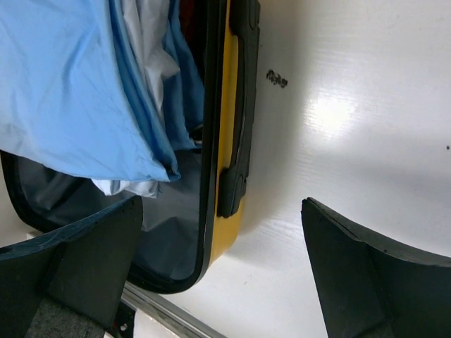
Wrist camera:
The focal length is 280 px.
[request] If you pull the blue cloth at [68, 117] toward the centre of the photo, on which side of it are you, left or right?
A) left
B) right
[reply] B)
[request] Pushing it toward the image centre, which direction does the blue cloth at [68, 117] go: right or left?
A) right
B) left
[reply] A)
